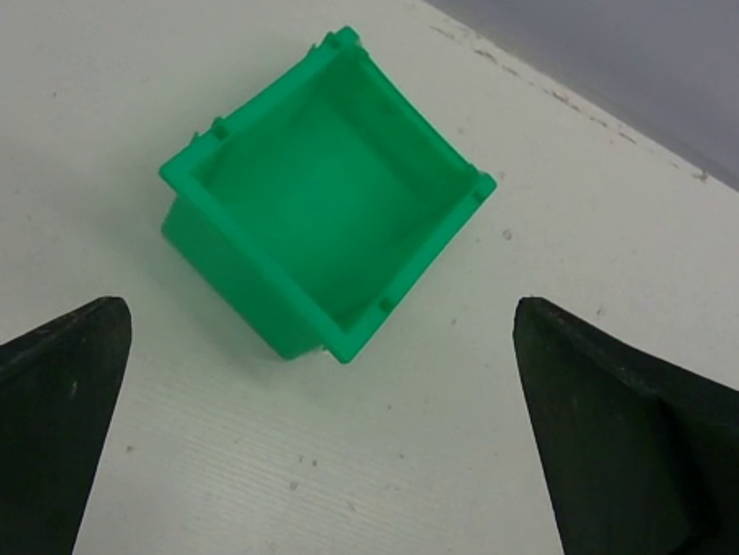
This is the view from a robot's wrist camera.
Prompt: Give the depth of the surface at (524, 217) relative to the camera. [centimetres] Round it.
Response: Around 47 centimetres

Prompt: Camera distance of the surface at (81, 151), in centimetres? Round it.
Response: Around 34 centimetres

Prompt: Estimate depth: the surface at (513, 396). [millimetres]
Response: Around 420 millimetres

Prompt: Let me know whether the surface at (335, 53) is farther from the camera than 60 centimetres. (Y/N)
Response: N

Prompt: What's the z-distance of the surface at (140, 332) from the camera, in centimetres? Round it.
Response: Around 33 centimetres

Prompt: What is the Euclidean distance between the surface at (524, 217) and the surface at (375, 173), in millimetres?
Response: Around 123 millimetres

